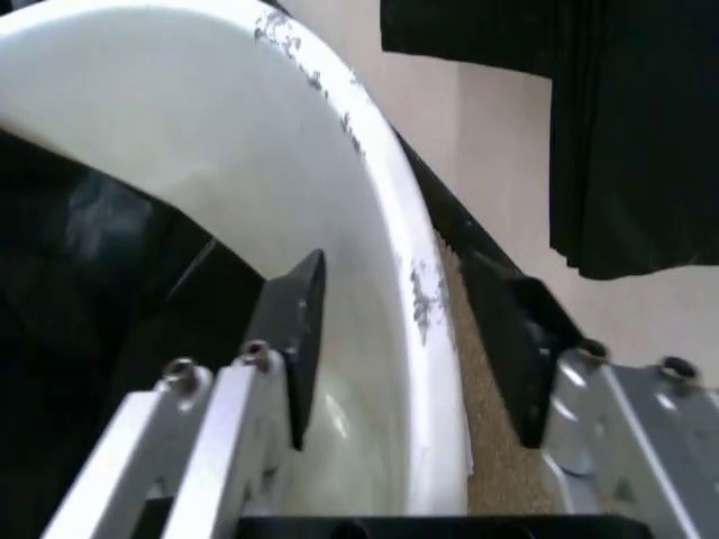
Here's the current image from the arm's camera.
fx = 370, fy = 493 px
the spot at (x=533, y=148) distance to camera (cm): 23.6
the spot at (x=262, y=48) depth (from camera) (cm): 12.0
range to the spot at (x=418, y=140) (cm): 34.9
